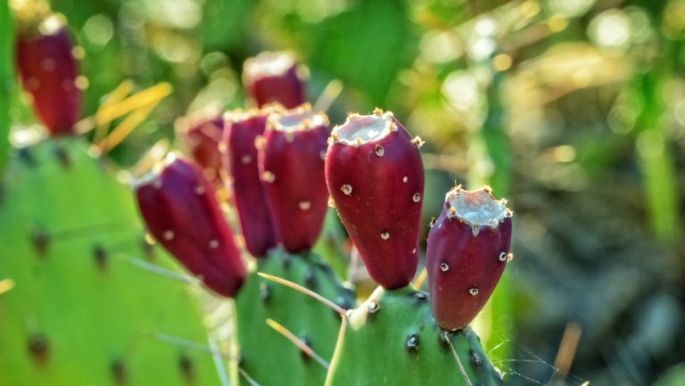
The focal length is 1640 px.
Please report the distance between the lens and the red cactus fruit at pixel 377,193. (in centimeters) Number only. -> 54
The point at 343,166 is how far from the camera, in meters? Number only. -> 0.54
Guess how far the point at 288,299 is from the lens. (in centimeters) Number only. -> 66
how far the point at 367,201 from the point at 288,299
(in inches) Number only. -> 5
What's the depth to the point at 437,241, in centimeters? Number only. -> 54
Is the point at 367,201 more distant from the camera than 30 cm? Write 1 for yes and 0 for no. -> 1
